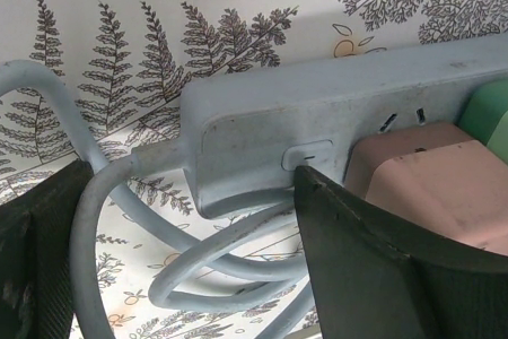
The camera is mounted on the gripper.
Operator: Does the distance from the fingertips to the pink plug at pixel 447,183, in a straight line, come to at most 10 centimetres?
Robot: Yep
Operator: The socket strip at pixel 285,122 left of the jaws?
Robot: Nope
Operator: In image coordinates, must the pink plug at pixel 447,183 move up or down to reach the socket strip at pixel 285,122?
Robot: Up
